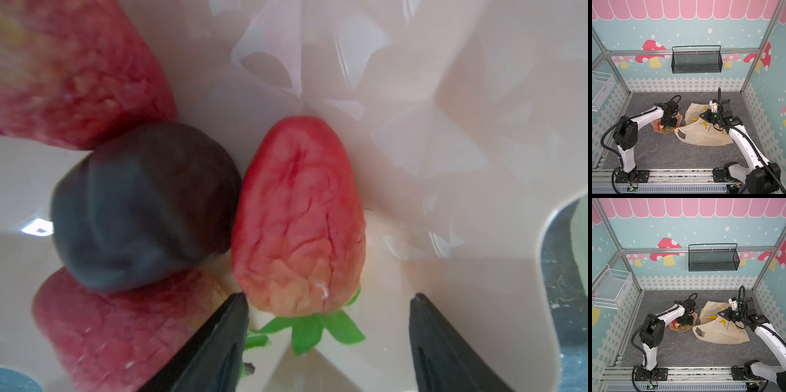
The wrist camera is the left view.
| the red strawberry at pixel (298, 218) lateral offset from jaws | 0.8 centimetres left |
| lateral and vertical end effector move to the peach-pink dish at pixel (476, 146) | 5.1 centimetres right; 6.1 centimetres up |
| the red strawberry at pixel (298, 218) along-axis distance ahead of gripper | 0.6 centimetres |
